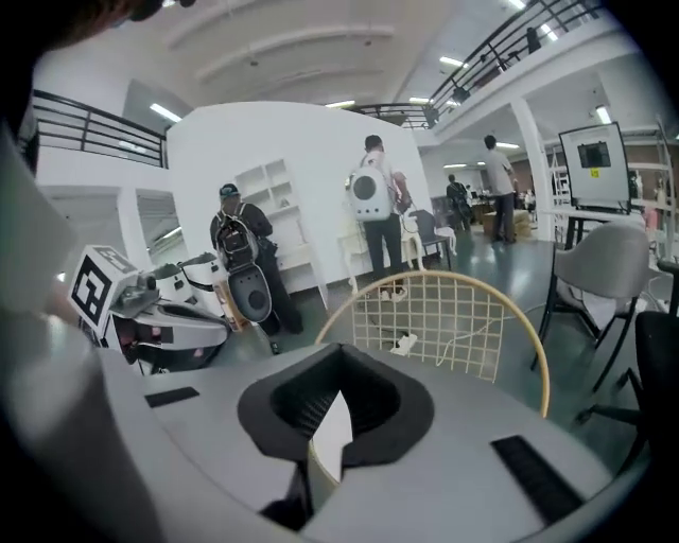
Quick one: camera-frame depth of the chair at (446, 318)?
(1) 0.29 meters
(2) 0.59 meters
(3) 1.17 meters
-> 3
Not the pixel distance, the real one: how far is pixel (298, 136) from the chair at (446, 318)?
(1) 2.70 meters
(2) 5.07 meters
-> 1
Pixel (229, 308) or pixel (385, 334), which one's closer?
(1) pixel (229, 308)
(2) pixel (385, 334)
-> 2
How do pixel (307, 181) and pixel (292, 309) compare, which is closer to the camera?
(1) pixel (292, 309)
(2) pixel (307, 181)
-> 1
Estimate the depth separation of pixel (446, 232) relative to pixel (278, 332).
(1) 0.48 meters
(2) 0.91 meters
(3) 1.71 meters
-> 1
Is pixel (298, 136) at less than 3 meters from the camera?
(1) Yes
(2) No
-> 1
